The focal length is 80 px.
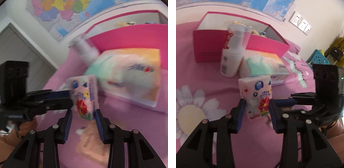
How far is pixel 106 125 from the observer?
0.073 metres

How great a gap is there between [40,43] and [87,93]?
1284 mm

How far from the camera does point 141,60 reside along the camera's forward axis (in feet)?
0.266

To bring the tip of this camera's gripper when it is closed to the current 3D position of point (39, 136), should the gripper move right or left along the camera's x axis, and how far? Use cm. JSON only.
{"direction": "left", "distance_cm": 4.3}

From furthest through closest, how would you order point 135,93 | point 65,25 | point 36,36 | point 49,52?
point 49,52 → point 36,36 → point 65,25 → point 135,93

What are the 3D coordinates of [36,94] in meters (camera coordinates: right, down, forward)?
(-0.087, 0.019, 0.128)

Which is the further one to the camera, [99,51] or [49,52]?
[49,52]

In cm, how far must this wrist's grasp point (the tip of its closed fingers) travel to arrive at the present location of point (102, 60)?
9.2

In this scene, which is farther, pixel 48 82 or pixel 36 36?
pixel 36 36

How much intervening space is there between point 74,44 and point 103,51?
2.67 inches

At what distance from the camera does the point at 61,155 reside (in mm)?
113

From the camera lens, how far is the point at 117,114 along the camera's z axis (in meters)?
0.112

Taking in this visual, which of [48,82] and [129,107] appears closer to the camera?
[129,107]

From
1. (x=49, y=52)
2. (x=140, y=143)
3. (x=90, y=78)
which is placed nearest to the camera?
(x=140, y=143)

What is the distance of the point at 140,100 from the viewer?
0.276ft

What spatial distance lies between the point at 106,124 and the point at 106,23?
1.108 feet

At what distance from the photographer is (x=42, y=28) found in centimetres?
59.5

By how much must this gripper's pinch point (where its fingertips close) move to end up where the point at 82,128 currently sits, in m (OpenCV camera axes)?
(-0.003, 0.036, 0.004)

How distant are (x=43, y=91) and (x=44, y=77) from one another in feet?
4.434

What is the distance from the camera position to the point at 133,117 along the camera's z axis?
0.307 feet

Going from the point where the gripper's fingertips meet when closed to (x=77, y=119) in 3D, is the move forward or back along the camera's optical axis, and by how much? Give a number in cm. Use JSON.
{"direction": "forward", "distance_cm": 3.0}

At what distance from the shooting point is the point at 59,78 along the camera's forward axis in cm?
37.9

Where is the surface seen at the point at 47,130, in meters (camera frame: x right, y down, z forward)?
(-0.034, 0.044, 0.060)

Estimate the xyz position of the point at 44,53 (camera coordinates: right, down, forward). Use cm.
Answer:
(-71.0, -56.5, 126.5)

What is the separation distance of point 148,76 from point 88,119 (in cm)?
9.7

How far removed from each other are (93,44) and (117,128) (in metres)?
0.161

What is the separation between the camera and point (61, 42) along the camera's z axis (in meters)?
0.667
